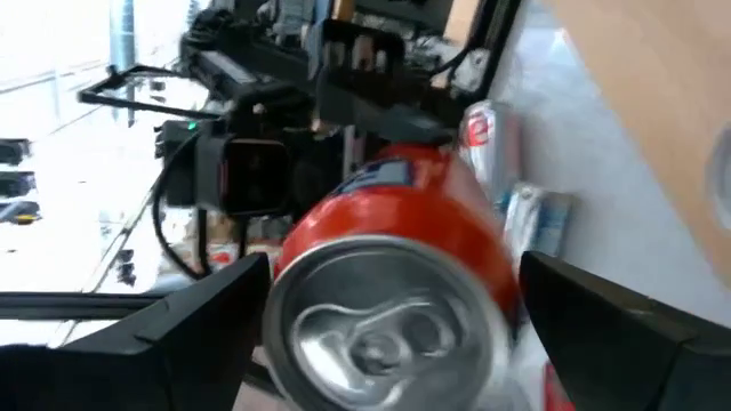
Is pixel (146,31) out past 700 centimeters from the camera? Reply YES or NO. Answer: NO.
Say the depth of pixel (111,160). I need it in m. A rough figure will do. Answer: Around 3.42 meters.
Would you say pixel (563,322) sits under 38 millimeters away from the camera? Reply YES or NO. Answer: NO.
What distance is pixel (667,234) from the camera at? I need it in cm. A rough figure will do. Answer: Close to 27 centimeters.
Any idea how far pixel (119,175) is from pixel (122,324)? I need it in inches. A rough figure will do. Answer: Estimated: 161 inches.
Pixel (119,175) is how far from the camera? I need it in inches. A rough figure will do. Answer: Roughly 136 inches from the viewpoint.
